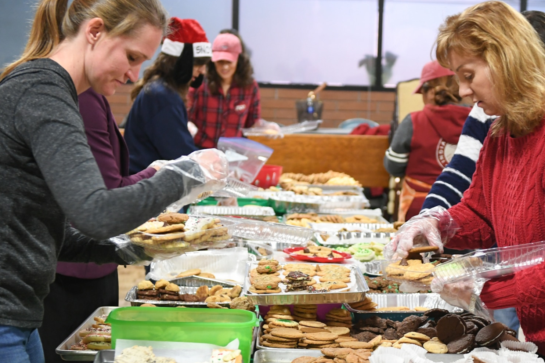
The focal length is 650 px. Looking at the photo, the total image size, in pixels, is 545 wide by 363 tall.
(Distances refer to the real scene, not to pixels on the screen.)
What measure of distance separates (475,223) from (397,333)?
0.39 metres

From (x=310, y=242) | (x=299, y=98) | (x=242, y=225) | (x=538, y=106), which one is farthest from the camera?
(x=299, y=98)

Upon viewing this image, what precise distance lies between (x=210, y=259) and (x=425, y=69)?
66.0 inches

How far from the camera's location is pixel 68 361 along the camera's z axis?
76.4 inches

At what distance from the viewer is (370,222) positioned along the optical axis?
3.16m

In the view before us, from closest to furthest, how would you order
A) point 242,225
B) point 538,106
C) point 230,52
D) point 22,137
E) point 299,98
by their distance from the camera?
point 22,137
point 538,106
point 242,225
point 230,52
point 299,98

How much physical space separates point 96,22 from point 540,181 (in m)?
1.00

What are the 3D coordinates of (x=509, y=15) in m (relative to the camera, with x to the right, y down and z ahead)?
(0.52, -0.37, 1.43)

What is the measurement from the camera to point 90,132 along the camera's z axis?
1.99 m

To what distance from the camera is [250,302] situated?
5.81ft

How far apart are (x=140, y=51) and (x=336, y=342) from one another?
859 mm

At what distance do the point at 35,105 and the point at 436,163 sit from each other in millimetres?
2632

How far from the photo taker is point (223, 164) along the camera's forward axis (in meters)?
1.45

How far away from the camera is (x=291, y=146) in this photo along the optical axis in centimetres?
512

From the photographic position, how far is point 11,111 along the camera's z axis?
1191 millimetres

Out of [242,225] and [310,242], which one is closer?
[242,225]

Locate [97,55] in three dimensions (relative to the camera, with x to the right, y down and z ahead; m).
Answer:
(-0.35, -0.25, 1.32)

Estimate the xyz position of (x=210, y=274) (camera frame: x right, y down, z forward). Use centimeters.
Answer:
(-20, 31, 216)

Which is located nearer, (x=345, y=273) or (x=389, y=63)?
(x=345, y=273)

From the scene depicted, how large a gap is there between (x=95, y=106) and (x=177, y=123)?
37.0 inches

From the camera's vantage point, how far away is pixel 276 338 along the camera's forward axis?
1649 millimetres

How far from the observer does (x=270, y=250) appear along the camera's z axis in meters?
2.47

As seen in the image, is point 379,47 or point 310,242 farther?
point 379,47
